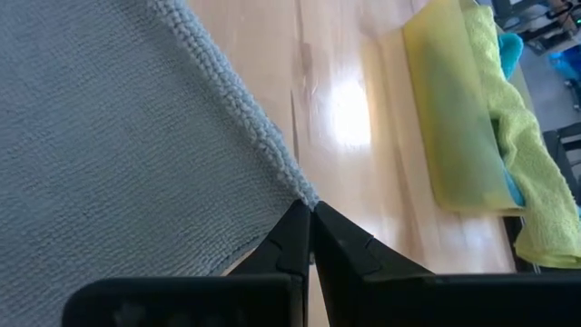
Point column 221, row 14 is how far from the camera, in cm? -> About 19.4 centimetres from the camera.
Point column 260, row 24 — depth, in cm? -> 21.4 centimetres or so.
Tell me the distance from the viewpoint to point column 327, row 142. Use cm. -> 22.3 centimetres, roughly.
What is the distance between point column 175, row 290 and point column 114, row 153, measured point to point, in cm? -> They're about 10.1 centimetres apart.
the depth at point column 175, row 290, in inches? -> Somewhere near 1.4 inches.
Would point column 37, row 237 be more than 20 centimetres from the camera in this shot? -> no
